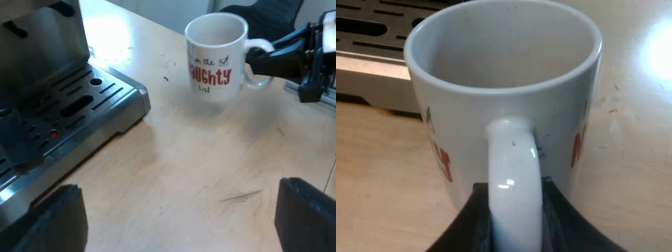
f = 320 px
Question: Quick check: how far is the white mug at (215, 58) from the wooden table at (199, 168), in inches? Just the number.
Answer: 6.3

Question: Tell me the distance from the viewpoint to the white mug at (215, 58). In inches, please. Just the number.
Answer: 15.9

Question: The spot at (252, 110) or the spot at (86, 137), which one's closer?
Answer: spot at (86, 137)

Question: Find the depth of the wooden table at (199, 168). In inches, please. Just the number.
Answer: 18.3

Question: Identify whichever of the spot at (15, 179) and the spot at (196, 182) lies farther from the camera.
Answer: spot at (196, 182)

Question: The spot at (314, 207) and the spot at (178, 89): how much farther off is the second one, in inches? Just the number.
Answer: 19.6

